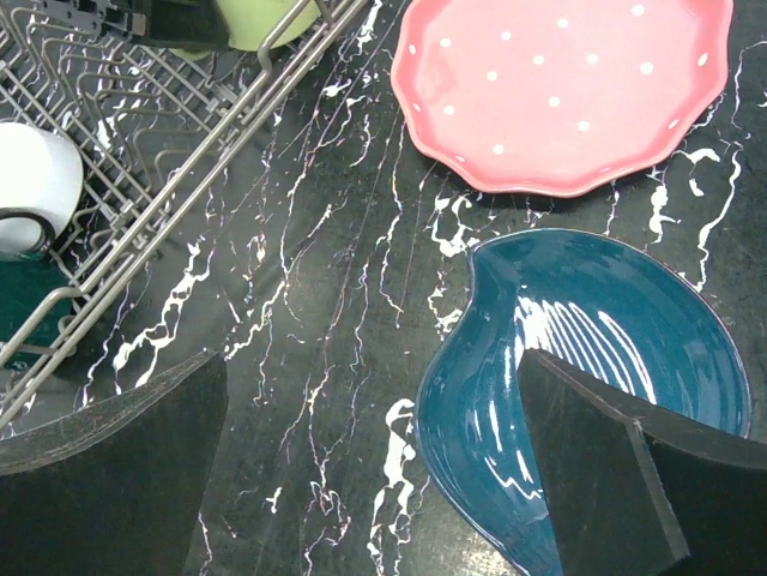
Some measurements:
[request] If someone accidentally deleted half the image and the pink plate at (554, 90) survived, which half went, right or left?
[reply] left
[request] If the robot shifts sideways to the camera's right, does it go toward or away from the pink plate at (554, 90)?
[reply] toward
